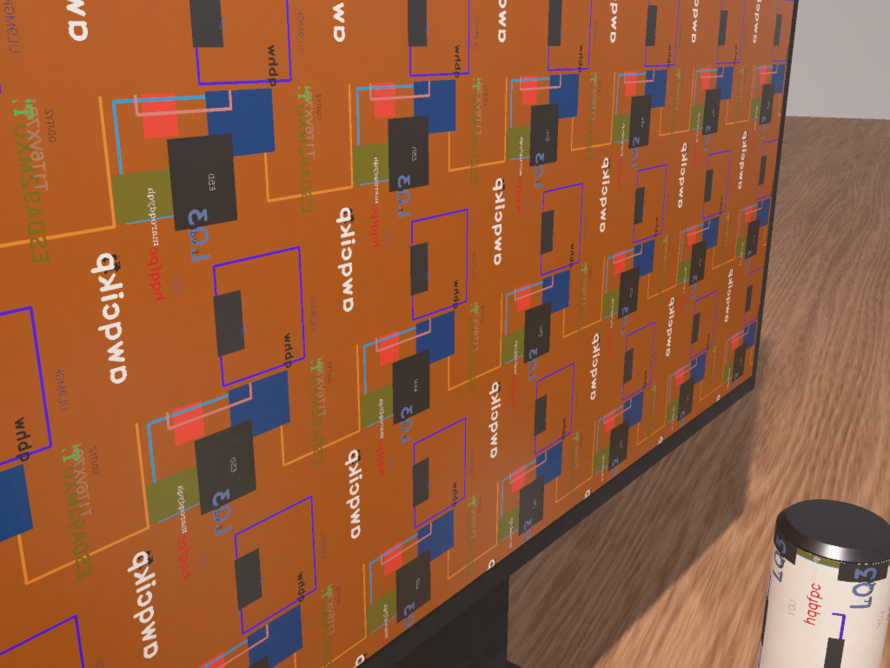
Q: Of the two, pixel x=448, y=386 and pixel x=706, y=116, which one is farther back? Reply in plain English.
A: Probably pixel x=706, y=116.
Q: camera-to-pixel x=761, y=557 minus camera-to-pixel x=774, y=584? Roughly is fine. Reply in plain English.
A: Something like 213 mm.
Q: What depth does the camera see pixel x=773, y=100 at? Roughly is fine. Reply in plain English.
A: It's roughly 491 mm from the lens.
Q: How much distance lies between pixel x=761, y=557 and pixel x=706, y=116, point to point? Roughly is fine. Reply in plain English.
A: About 345 mm, straight-line.
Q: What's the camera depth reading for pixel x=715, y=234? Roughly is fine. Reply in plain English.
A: Somewhere near 463 mm.
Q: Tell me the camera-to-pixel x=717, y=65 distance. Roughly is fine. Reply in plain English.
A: Looks like 425 mm.
